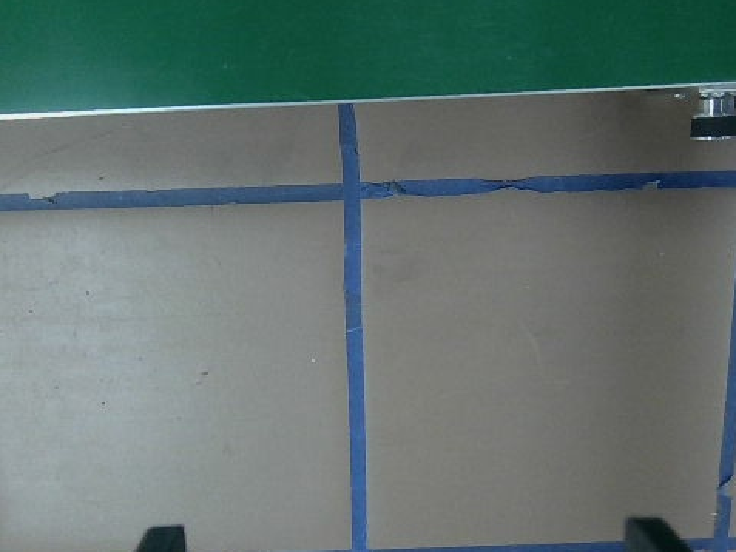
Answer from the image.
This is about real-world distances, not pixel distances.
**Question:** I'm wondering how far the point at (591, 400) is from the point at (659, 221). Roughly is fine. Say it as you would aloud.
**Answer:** twelve centimetres

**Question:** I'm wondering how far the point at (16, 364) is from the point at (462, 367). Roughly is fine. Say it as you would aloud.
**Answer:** twenty-eight centimetres

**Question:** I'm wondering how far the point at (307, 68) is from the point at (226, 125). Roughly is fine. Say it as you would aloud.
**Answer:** nine centimetres

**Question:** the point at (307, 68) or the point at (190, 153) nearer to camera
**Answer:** the point at (307, 68)

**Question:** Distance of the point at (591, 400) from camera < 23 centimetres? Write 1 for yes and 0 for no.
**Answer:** 0

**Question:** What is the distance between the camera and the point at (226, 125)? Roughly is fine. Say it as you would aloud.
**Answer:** forty-two centimetres

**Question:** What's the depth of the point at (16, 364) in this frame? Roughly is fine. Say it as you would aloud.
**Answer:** forty-four centimetres

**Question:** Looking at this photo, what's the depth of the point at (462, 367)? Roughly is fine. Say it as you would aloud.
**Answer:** forty-five centimetres

